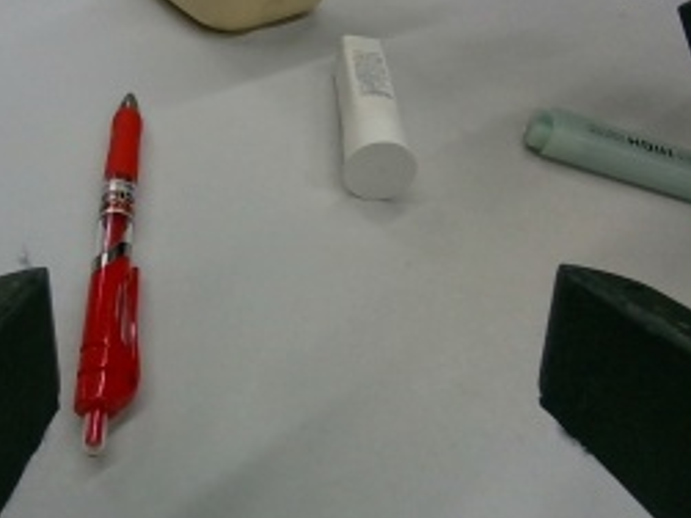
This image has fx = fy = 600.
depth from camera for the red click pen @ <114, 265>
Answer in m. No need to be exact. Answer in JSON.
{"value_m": 0.17}
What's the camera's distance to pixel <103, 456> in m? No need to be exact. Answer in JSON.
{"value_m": 0.14}
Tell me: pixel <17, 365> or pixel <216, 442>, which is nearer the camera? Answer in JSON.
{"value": "pixel <17, 365>"}
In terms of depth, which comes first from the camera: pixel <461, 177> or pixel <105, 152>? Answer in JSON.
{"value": "pixel <105, 152>"}
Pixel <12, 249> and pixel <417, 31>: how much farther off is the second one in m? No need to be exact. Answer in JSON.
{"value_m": 0.17}
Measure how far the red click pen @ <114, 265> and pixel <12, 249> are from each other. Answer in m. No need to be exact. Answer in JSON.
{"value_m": 0.04}
